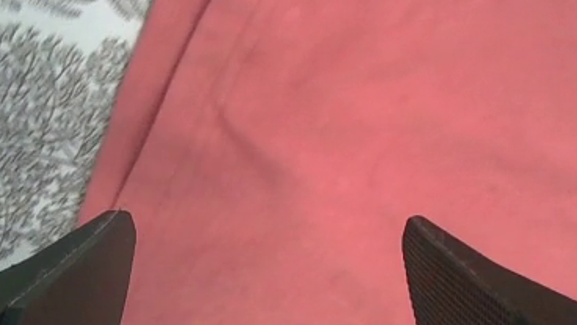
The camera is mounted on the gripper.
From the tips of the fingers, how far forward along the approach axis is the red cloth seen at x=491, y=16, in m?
0.104 meters
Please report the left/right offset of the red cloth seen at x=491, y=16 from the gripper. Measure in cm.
Right: 8.3 centimeters
